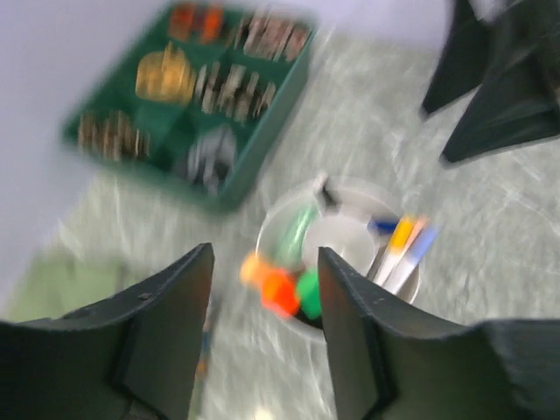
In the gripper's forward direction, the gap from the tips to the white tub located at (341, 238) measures 3.6 inches.
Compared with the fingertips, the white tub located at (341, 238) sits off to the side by 2.3 inches right.
